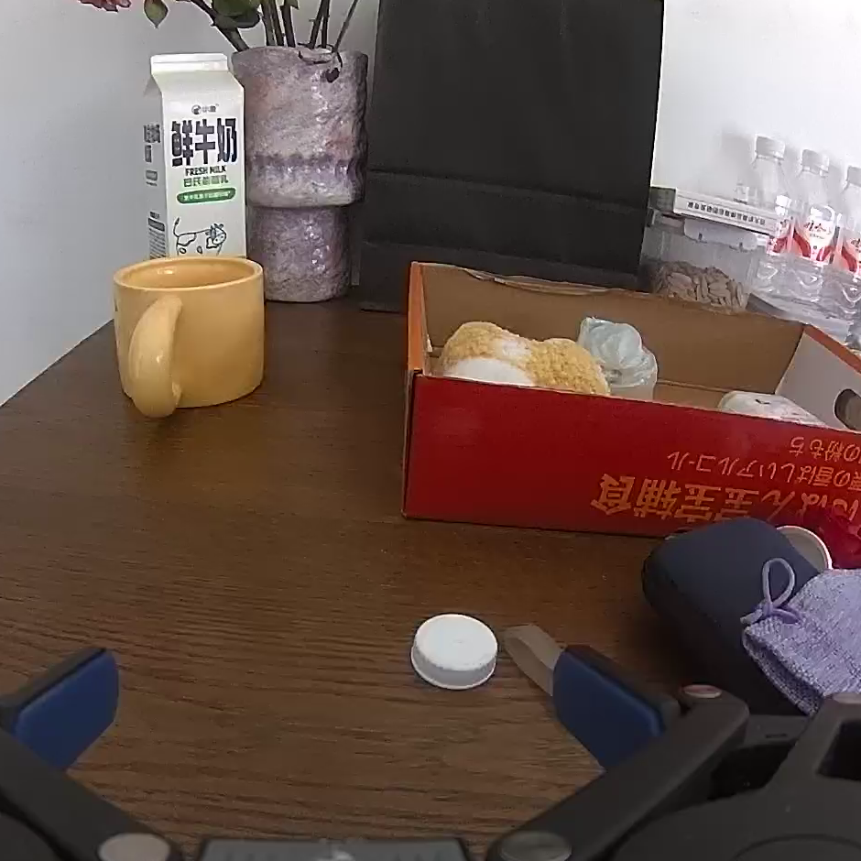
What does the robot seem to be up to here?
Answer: It seems to be reaching toward a small white cap on the table, perhaps to pick it up.
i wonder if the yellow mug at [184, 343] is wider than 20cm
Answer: Nope
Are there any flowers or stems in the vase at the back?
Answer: Yes, there are stems standing in the vase.
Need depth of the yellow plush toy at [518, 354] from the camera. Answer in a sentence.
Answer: The depth is 36.1cm.
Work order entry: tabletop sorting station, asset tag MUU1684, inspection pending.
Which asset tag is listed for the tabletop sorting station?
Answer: MUU1684
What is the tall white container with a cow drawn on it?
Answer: It is a carton of fresh milk.
